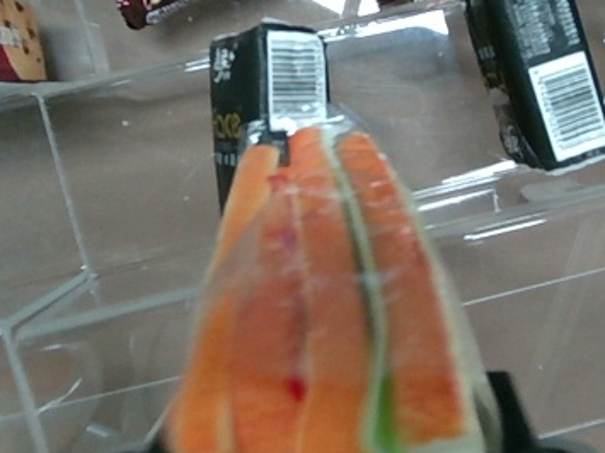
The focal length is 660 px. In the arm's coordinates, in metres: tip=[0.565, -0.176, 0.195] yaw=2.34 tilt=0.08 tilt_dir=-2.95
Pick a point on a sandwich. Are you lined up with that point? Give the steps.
Sandwich: pixel (328, 341)
Spot straight below the gripper: (360, 394)
Gap right in the picture ≈ -0.004 m
Gap up in the picture ≈ 0.023 m
Picture right, in the arm's axes = (cos(yaw), sin(yaw)) = (cos(2.34), sin(2.34)) = (-0.696, 0.718)
Picture up, in the arm's axes = (-sin(yaw), cos(yaw)) = (-0.718, -0.696)
Move = gap right × picture right + gap up × picture up = -0.004 × (-0.696, 0.718) + 0.023 × (-0.718, -0.696) = (-0.014, -0.019) m
New position = tip + move = (0.565, -0.176) + (-0.014, -0.019) = (0.551, -0.195) m
Length of the move = √((-0.014)² + (-0.019)²) = 0.024 m
Lined up (within 0.02 m)? 0.024 ≥ 0.02, so no
